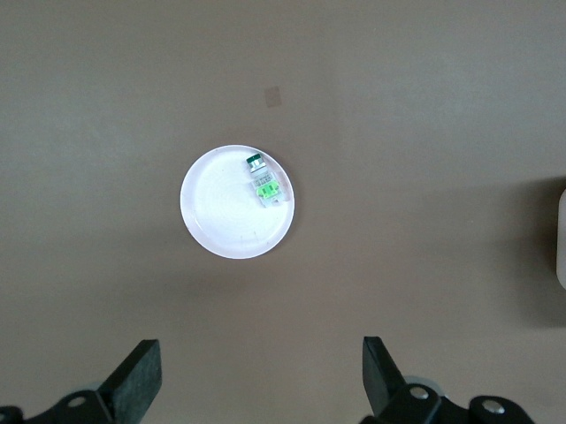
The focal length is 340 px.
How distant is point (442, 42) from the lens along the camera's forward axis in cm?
51.4

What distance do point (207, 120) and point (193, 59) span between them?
95 mm

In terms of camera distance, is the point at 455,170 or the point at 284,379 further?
the point at 284,379

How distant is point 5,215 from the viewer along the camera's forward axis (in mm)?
589

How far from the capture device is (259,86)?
1.757 ft

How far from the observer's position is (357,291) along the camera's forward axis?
0.584 m

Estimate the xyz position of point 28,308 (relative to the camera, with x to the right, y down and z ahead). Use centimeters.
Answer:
(-46.6, 16.9, 61.6)

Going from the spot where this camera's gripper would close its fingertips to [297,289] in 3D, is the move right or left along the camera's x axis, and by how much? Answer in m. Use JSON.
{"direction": "right", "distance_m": 0.031}

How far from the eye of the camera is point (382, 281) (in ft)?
1.899

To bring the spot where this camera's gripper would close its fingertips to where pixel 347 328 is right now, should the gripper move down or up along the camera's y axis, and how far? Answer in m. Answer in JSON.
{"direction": "down", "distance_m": 0.133}

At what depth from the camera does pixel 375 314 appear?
0.589 meters

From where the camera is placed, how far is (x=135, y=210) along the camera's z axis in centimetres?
57.8

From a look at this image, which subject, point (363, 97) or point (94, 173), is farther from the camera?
point (94, 173)

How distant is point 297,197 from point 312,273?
0.132 m

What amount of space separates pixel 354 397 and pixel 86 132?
2.146 feet

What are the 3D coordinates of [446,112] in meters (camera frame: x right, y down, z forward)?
(0.250, -0.161, 0.530)

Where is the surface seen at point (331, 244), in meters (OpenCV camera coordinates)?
(0.076, 0.047, 0.572)

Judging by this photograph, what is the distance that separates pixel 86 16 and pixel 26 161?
25.7 cm

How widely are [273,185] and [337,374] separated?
0.358 metres

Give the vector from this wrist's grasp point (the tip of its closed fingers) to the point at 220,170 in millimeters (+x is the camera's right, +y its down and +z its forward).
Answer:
(-95, -137, 391)

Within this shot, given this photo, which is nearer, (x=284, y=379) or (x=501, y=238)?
(x=501, y=238)

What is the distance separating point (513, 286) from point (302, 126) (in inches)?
17.38

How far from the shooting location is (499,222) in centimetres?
55.4

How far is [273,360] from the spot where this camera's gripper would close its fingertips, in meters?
0.490

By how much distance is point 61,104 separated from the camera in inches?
21.84
